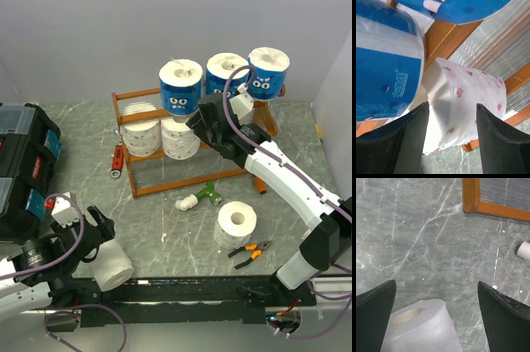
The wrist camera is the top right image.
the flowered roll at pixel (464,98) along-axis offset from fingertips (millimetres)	9
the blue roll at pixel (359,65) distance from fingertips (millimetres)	83
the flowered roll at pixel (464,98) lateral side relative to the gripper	right
